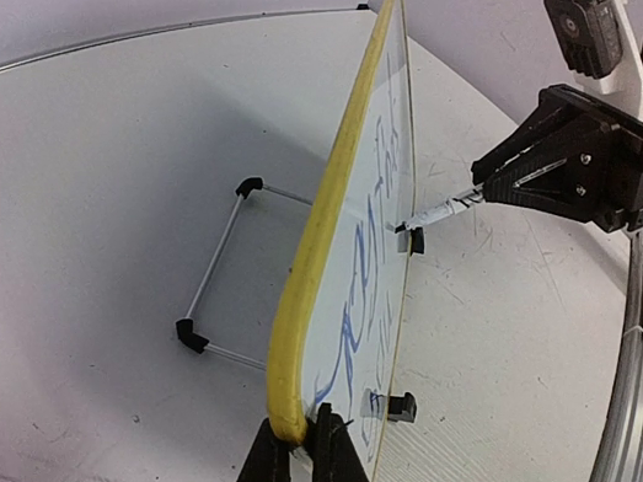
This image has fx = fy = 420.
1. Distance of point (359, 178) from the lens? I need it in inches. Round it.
Depth: 5 in.
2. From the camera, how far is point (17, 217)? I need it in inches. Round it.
Looks like 10 in.
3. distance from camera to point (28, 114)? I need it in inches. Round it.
Somewhere near 13 in.
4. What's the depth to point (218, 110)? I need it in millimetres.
Around 419 mm.
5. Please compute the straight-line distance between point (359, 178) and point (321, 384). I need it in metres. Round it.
0.06 m or so.
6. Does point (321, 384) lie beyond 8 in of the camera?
No
